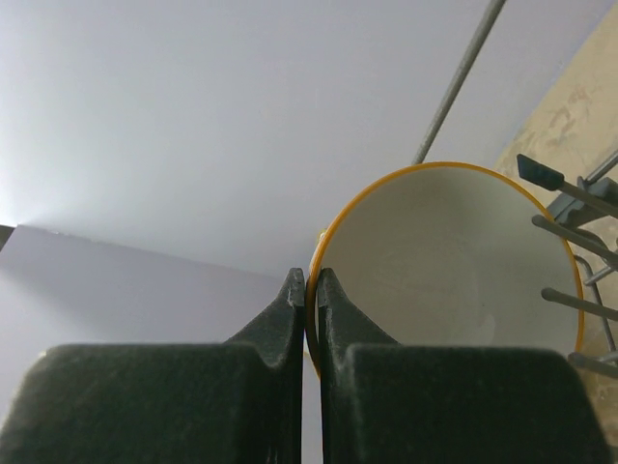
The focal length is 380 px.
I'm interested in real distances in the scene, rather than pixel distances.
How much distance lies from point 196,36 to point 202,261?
23.11 inches

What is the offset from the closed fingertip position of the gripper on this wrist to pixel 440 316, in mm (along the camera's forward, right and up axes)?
(18, 57, -19)

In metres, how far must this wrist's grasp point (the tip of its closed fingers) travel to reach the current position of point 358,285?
0.02

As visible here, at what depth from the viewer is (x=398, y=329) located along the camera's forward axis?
0.16 m

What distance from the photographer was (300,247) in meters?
0.77

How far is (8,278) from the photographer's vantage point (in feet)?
2.80

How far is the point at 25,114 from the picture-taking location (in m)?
0.54

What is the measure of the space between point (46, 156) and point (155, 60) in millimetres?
329

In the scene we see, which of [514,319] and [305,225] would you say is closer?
[514,319]

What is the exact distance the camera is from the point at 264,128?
1.679 feet

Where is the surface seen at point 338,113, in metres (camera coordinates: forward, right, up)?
(0.468, 0.028, 0.152)

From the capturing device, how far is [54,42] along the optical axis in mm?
433

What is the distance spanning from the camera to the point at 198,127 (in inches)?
20.78

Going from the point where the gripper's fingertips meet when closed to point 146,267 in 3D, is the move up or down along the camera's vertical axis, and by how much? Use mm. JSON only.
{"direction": "down", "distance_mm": 55}

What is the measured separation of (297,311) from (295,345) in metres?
0.02

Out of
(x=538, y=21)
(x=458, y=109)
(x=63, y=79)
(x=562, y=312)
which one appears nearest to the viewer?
(x=562, y=312)

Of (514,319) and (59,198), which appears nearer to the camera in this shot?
(514,319)

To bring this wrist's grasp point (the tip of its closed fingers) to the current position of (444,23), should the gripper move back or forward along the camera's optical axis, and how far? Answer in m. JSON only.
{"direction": "forward", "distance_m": 0.204}

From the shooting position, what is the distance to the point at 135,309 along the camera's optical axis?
0.85 m

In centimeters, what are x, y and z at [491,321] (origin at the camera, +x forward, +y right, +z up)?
(16.6, 7.7, -3.7)

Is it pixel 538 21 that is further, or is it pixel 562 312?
pixel 538 21

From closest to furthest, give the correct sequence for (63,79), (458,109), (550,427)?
(550,427), (458,109), (63,79)

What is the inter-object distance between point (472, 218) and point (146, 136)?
0.52 metres

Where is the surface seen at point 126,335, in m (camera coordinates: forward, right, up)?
(0.819, -0.410, -0.215)

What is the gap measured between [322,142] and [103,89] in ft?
0.96

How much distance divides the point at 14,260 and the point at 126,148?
545mm

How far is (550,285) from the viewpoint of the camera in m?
0.16
